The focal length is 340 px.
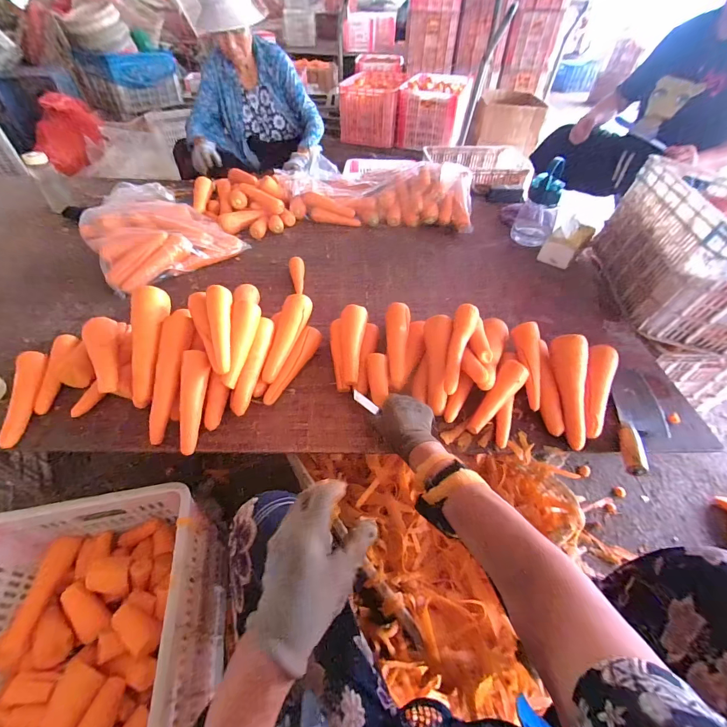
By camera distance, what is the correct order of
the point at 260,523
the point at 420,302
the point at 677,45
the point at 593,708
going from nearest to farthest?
the point at 593,708, the point at 260,523, the point at 420,302, the point at 677,45

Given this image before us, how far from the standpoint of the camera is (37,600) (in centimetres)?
57.6

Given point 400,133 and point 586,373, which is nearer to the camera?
point 586,373

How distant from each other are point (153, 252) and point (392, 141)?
5.328ft

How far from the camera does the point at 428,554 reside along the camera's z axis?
0.590 m

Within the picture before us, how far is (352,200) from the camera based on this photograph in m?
1.094

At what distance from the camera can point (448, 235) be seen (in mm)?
1077

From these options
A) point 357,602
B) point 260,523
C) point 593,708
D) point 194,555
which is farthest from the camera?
point 357,602

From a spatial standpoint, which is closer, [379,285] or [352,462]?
[352,462]

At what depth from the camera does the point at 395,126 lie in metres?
1.878

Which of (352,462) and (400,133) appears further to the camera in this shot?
(400,133)

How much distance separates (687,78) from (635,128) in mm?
176

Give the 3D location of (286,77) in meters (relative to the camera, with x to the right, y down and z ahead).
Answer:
(-0.295, -1.092, 1.292)

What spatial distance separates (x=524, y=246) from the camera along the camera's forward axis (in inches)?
41.43

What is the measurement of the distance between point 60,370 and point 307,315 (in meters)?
0.477

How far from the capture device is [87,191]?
1274mm

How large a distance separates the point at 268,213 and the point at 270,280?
302mm

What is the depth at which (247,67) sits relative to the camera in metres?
1.269

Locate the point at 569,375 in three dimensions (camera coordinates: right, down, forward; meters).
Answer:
(0.379, 0.021, 0.624)

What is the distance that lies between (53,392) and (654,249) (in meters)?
1.340

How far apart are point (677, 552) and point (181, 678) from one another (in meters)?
0.709

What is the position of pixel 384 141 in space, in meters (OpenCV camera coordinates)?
(0.121, -1.264, 1.928)

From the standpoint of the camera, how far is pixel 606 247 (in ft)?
3.333
